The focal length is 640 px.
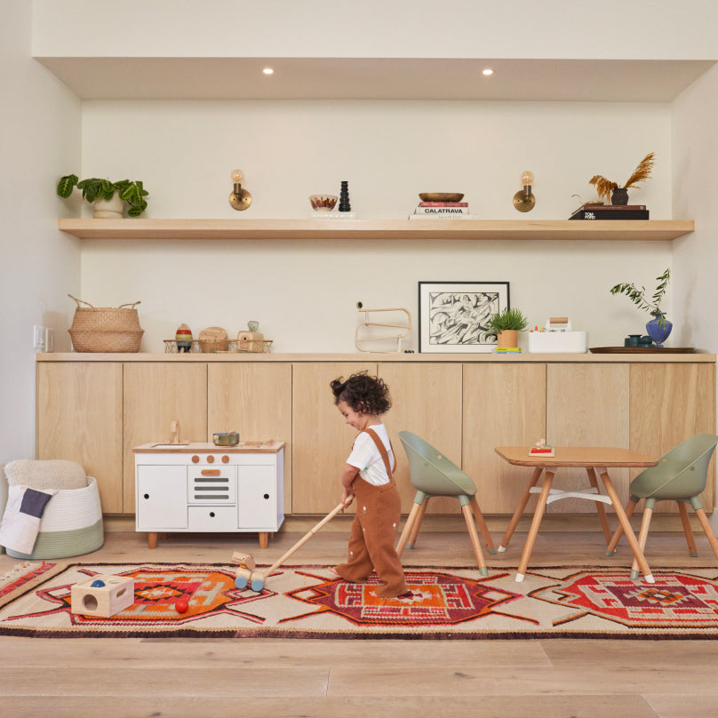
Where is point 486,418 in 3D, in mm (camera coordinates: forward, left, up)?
(3812, -759, -357)

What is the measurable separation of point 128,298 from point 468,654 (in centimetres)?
321

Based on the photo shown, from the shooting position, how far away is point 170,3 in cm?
370

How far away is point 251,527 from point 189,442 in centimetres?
65

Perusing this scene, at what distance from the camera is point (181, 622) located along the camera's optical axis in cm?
243

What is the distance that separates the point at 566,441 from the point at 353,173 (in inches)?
87.4

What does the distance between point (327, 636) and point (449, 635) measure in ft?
1.45

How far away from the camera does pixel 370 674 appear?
205 cm

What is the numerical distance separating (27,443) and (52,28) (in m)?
2.39

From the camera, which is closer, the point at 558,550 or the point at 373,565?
the point at 373,565

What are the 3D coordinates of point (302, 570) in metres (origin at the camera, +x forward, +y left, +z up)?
(3.04, 0.27, -1.01)

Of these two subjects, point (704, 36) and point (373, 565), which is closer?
point (373, 565)

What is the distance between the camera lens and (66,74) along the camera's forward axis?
12.9 ft

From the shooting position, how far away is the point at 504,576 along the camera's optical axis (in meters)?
2.98

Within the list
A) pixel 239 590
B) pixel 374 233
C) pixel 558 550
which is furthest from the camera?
pixel 374 233

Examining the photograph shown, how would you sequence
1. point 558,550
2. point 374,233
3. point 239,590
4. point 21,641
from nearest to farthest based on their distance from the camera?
point 21,641 < point 239,590 < point 558,550 < point 374,233

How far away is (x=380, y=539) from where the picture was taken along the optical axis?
272 centimetres

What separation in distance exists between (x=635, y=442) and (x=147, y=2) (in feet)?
12.6

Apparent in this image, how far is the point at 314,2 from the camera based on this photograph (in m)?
3.71

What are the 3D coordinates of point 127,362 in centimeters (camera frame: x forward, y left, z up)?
(381, 137, -2)

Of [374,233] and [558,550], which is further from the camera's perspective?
[374,233]

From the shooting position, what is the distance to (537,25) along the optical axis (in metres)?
3.69

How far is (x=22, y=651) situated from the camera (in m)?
2.21
